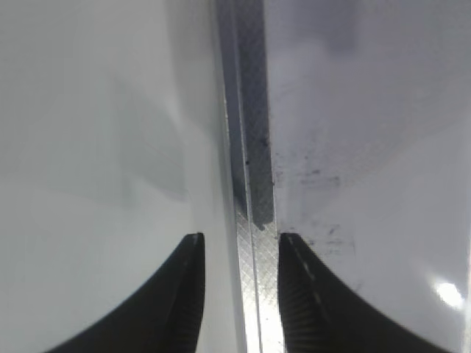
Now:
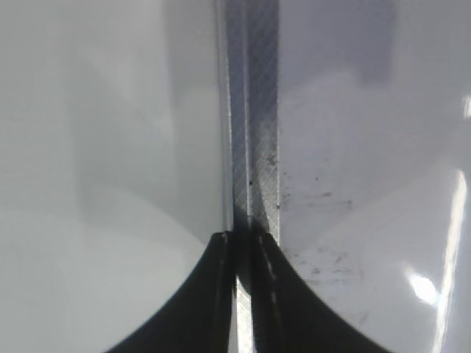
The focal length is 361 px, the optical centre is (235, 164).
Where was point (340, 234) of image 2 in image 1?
[330, 210]
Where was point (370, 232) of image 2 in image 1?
[358, 208]
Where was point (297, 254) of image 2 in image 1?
[293, 227]
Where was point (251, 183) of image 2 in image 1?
[247, 163]
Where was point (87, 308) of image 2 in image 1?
[110, 280]
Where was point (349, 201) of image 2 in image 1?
[337, 180]
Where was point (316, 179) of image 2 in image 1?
[307, 160]
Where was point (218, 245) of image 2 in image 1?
on the gripper
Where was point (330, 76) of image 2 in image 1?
[314, 70]
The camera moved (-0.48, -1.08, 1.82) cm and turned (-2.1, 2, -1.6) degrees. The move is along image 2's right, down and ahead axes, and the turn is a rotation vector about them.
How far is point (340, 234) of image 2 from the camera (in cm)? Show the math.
Match in image 1: (330, 210)
Lens distortion: small
With the camera's turn undone = (330, 210) rotated by (2.1, -2, 1.6) degrees = (315, 199)
Shift in y = 199 - 234 = -35 px
Pixels from centre = 199 - 164 = 35 px
Depth = (focal length · move down - pixels from centre · move ahead) / shift = (361 · (-1.08) - 35 · 1.82) / (-35) = (-389.88 - 63.7) / (-35) = -453.58 / (-35) = 13.0 cm
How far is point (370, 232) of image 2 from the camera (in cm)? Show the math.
Match in image 1: (358, 208)
Lens distortion: small
With the camera's turn undone = (358, 208) rotated by (2.1, -2, 1.6) degrees = (343, 197)
Shift in y = 197 - 232 = -35 px
Pixels from centre = 197 - 164 = 33 px
Depth = (focal length · move down - pixels from centre · move ahead) / shift = (361 · (-1.08) - 33 · 1.82) / (-35) = (-389.88 - 60.06) / (-35) = -449.94 / (-35) = 12.9 cm
